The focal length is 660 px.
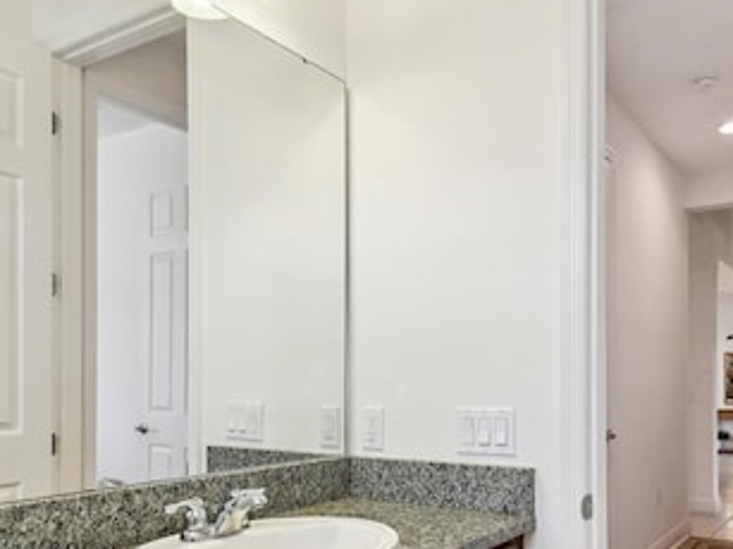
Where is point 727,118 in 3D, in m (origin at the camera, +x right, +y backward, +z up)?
(2.12, -3.72, 0.92)

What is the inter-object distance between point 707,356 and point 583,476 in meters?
4.68

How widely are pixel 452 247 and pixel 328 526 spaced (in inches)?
29.4

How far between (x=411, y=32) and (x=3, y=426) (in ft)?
4.44

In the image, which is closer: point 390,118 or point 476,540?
point 476,540

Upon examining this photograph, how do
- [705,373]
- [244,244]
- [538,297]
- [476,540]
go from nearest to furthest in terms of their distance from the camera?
1. [476,540]
2. [538,297]
3. [244,244]
4. [705,373]

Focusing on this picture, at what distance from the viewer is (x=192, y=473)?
1.56 metres

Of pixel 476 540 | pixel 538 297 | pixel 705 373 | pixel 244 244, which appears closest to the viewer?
pixel 476 540

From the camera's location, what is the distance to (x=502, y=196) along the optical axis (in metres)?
1.62

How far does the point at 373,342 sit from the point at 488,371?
1.22ft

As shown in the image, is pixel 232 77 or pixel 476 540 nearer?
pixel 476 540

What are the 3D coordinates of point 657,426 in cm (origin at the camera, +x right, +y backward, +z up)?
(190, -396, -98)

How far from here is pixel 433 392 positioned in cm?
169

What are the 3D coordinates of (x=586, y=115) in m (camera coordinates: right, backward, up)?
(0.52, -1.53, 0.37)

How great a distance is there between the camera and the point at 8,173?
4.46ft

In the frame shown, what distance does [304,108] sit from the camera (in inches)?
75.1

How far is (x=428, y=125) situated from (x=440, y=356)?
611 millimetres

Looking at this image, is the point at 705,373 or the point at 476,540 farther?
the point at 705,373

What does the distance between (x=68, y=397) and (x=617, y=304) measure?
2837 mm

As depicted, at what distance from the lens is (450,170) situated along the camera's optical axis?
5.67 feet

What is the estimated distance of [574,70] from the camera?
154cm

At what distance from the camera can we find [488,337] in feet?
5.24

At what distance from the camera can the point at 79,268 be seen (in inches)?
56.6
